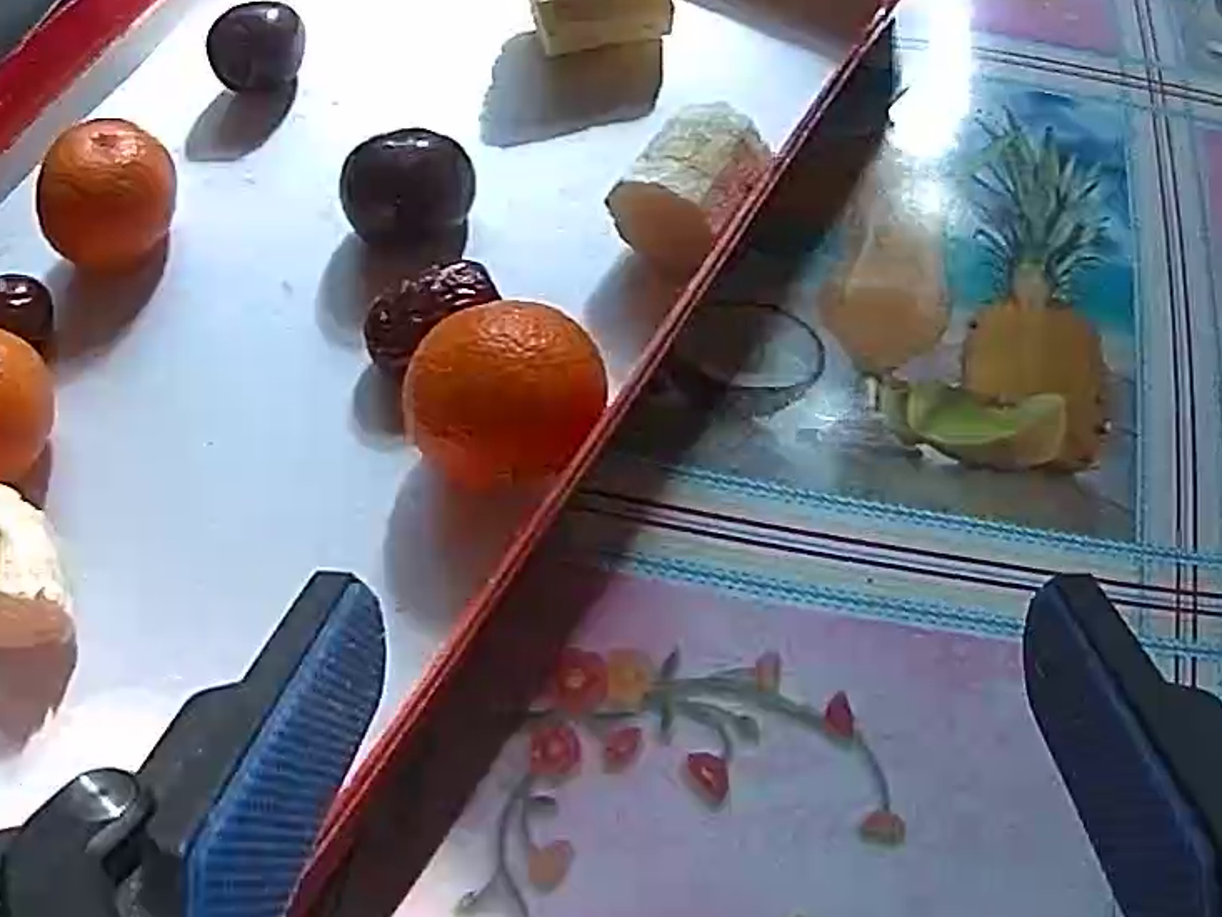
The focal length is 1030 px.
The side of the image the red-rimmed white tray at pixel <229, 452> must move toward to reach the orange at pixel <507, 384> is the right.
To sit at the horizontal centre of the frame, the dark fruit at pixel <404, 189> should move right.
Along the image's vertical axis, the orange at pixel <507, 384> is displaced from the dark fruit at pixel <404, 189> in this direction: down.
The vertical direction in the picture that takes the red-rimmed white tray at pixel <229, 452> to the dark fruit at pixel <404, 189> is up.
